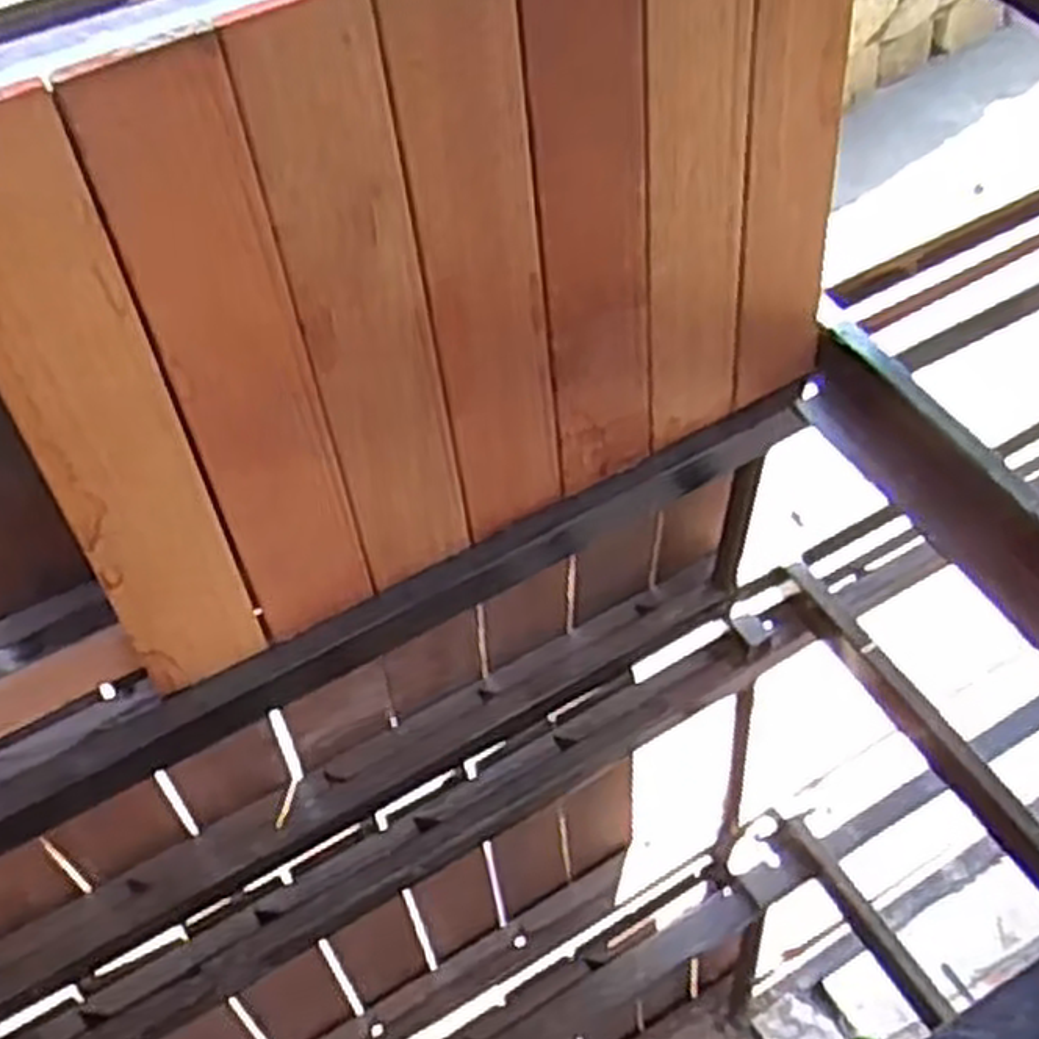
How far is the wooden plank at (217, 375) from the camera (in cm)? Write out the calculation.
Opposite edges: (133, 57), (320, 620)
Real size: about 28.8 cm
Size in pixels = sqrt((320 - 133)^2 + (620 - 57)^2) = 593 px
Focal length: about 1140 px
Distance = focal length * real size / size in pixels = 1140 * 28.8 / 593 = 55.4 cm
